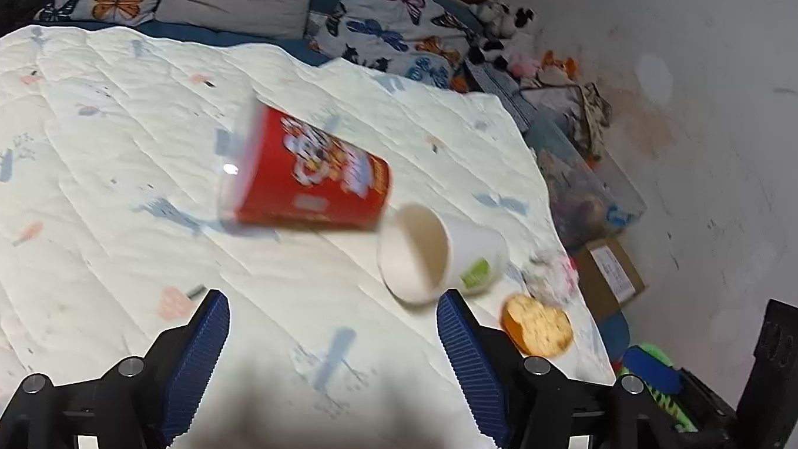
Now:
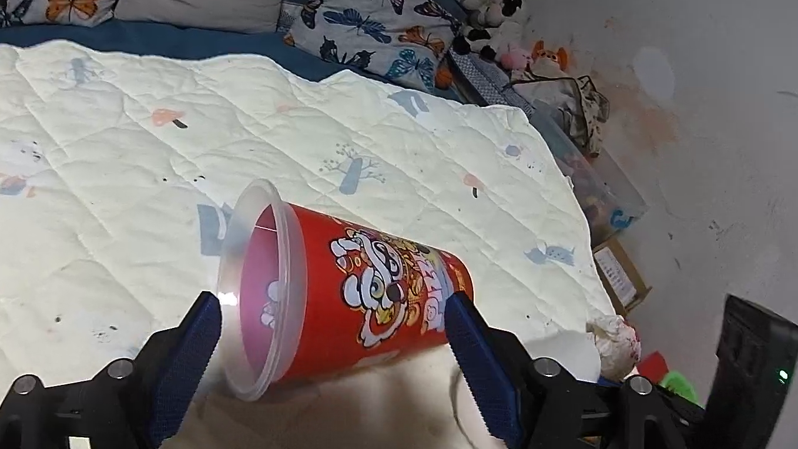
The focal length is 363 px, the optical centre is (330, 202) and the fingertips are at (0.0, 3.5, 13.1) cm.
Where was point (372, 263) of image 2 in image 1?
[308, 134]
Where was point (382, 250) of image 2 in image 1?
[318, 133]
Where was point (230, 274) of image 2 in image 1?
[230, 162]
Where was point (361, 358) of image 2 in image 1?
[296, 193]
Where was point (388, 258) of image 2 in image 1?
[321, 137]
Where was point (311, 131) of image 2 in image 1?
[303, 96]
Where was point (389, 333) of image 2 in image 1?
[317, 180]
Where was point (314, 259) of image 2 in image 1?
[269, 121]
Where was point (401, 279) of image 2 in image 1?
[327, 148]
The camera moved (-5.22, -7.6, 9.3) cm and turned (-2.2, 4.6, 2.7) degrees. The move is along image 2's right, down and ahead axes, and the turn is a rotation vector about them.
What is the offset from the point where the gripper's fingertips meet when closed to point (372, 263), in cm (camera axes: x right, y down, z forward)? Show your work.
In image 1: (308, 134)
Lens distortion: small
Corrected for the turn = (308, 134) rotated by (2.2, -4.6, -2.7) degrees = (275, 121)
Disparity in y = 121 - 263 = -142 px
Pixels from centre = 121 - 202 = -81 px
Depth = (focal length × move down - pixels from centre × move ahead) / disparity = (363 × (-7.6) - (-81) × 9.3) / (-142) = (-2758.8 - (-753.3)) / (-142) = -2005.5 / (-142) = 14.1 cm
Right of the camera = (x - centre x) × depth / focal length = (372 - 330) × 14.1 / 363 = 1.6 cm
Down from the camera = (y - centre y) × depth / focal length = (263 - 202) × 14.1 / 363 = 2.4 cm
From the fingertips = (right, down, depth) - fingertips = (1.6, 2.4, 14.1) - (0.0, 3.5, 13.1) = (1.6, -1.1, 1.0) cm
Would the fingertips close on that exact spot? maybe
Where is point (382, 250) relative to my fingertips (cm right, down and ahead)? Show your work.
In image 1: (318, 133)
Lens distortion: small
Corrected for the turn = (318, 133) rotated by (2.2, -4.6, -2.7) degrees = (285, 119)
Disparity in y = 119 - 250 = -131 px
Pixels from centre = 119 - 202 = -83 px
Depth = (focal length × move down - pixels from centre × move ahead) / disparity = (363 × (-7.6) - (-83) × 9.3) / (-131) = (-2758.8 - (-771.9)) / (-131) = -1986.9 / (-131) = 15.2 cm
Right of the camera = (x - centre x) × depth / focal length = (382 - 330) × 15.2 / 363 = 2.2 cm
Down from the camera = (y - centre y) × depth / focal length = (250 - 202) × 15.2 / 363 = 2.0 cm
From the fingertips = (right, down, depth) - fingertips = (2.2, 2.0, 15.2) - (0.0, 3.5, 13.1) = (2.2, -1.5, 2.1) cm
Would the fingertips close on that exact spot? no
